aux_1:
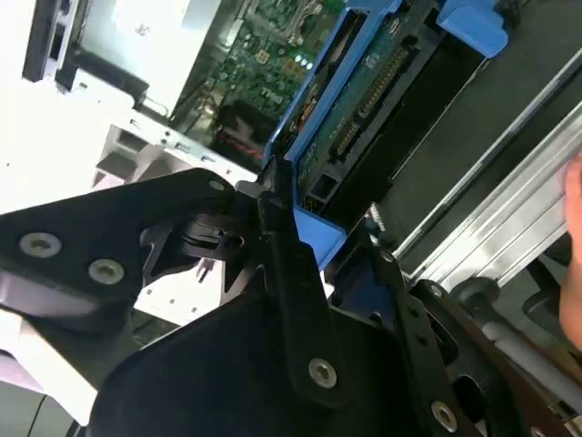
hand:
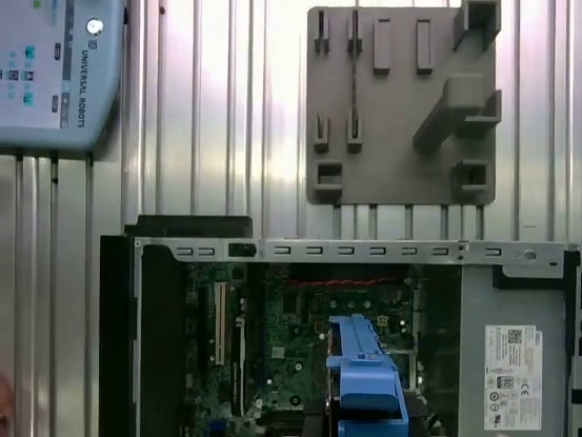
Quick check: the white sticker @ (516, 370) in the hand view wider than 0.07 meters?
No.
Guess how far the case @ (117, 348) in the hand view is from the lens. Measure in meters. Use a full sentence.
The camera sees the case @ (117, 348) in the hand view at a depth of 0.292 meters.
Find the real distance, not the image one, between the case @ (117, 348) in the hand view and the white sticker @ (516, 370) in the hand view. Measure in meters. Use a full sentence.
The distance separating the case @ (117, 348) in the hand view and the white sticker @ (516, 370) in the hand view is roughly 0.288 meters.
